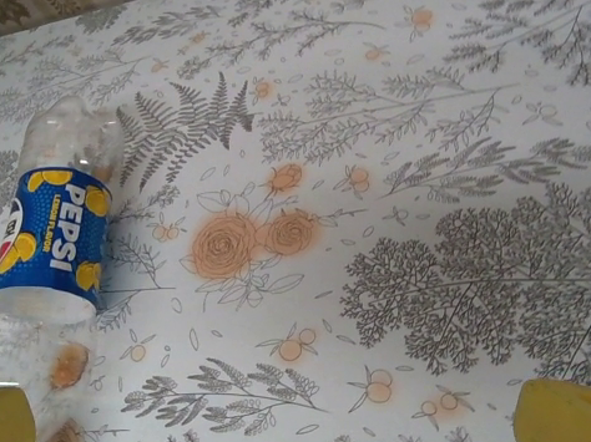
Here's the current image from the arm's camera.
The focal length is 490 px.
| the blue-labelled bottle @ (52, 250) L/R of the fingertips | Left |
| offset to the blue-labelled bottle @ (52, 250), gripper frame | Left 11.5 cm, down 5.3 cm, forward 16.1 cm |
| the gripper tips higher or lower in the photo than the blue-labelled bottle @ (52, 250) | Lower |
